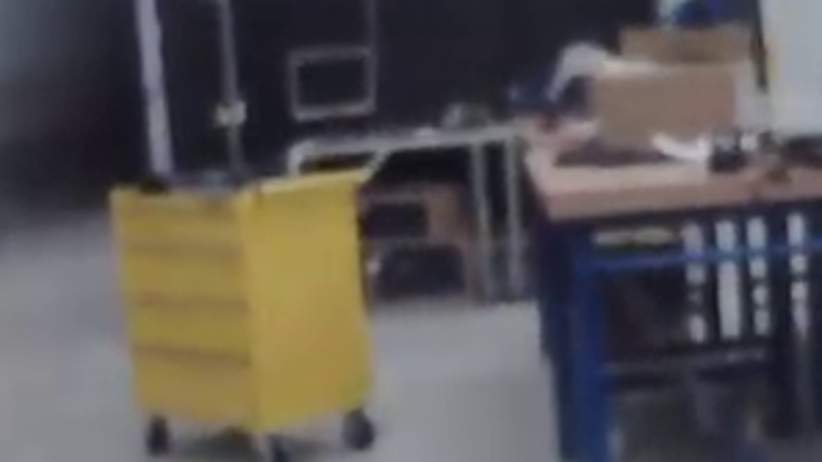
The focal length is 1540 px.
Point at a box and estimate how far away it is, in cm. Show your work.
Pixel: (693, 98)
Edge pixels: (592, 112), (735, 97)
Size in pixels = sqrt((735 - 592)**2 + (112 - 97)**2) = 144 px
Real size ~ 38.0 cm
Distance = focal length * real size / size in pixels = 1540 * 38.0 / 144 = 406.4 cm
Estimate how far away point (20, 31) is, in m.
8.977
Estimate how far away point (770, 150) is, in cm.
325.4
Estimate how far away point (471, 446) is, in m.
4.634
